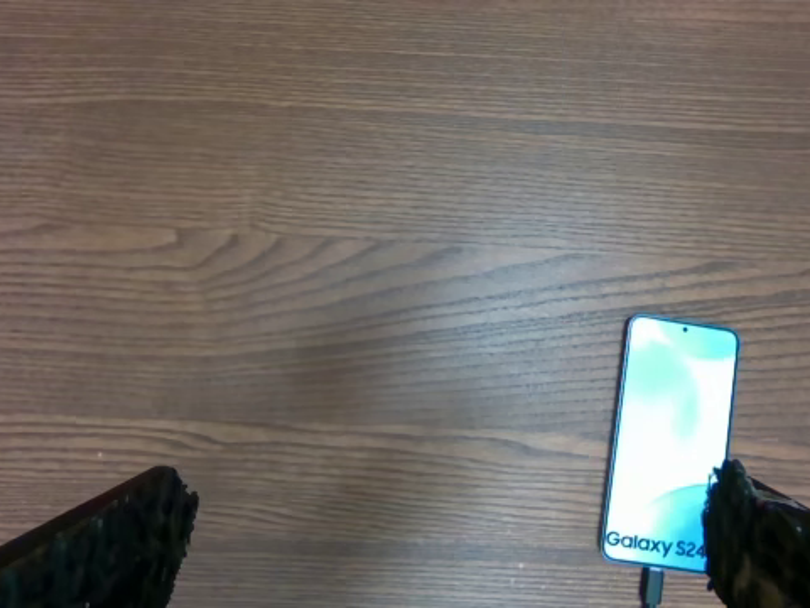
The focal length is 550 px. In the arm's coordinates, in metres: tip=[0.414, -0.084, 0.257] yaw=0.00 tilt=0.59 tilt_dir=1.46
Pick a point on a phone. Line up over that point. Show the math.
Phone: at (680, 360)
Spot straight below the gripper: (423, 407)
Offset right in the image ≈ 0.169 m
Offset up in the image ≈ 0.031 m
Image right, in the arm's axes = (cos(yaw), sin(yaw)) = (cos(0.00), sin(0.00)) = (1.000, 0.000)
Image up, in the arm's axes = (-sin(yaw), cos(yaw)) = (0.000, 1.000)
Move = offset right · image right + offset up · image up = 0.169 · (1.000, 0.000) + 0.031 · (0.000, 1.000) = (0.169, 0.031) m
Target = tip + move = (0.414, -0.084) + (0.169, 0.031) = (0.583, -0.053) m
Distance to move = √(0.169² + 0.031²) = 0.172 m
Lined up to begin with (within 0.02 m)? 0.172 ≥ 0.02, so no
